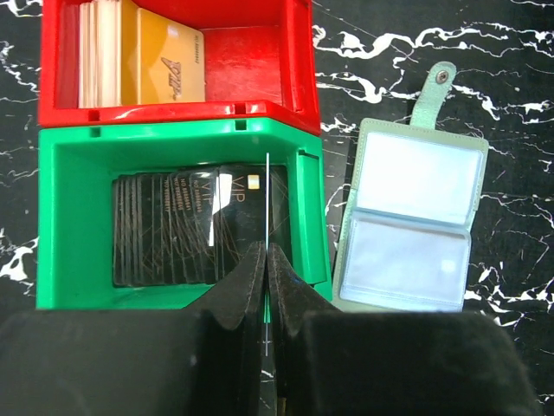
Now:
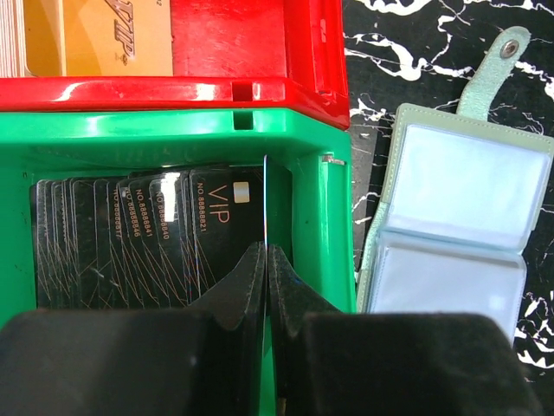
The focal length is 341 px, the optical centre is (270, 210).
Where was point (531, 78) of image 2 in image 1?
[470, 97]
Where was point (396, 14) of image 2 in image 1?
[361, 58]
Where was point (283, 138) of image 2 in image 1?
[268, 136]
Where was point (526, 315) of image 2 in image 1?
[480, 280]
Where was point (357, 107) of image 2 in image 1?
[333, 123]
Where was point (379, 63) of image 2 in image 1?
[349, 92]
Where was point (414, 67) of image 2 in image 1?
[376, 93]
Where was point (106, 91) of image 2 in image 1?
[165, 111]
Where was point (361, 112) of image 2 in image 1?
[337, 126]
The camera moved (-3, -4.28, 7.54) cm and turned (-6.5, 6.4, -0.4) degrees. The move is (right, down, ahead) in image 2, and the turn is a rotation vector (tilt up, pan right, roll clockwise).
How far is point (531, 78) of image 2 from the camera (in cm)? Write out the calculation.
Match in image 1: (470, 97)
Lens distortion: small
Without the rotation = (470, 97) rotated by (6.5, -6.4, 0.4) degrees = (430, 62)
Parallax in x = 430 - 531 = -101 px
Pixels from centre = 430 - 270 = 160 px
Depth = (focal length · move right - pixels from centre · move ahead) / parallax = (341 · (-3) - 160 · 7.54) / (-101) = (-1023 - 1206.4) / (-101) = -2229.4 / (-101) = 22.1 cm
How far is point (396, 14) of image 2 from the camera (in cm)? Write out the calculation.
Match in image 1: (361, 58)
Lens distortion: small
Without the rotation = (361, 58) rotated by (6.5, -6.4, 0.4) degrees = (327, 14)
Parallax in x = 327 - 396 = -69 px
Pixels from centre = 327 - 270 = 57 px
Depth = (focal length · move right - pixels from centre · move ahead) / parallax = (341 · (-3) - 57 · 7.54) / (-69) = (-1023 - 429.78) / (-69) = -1452.78 / (-69) = 21.1 cm
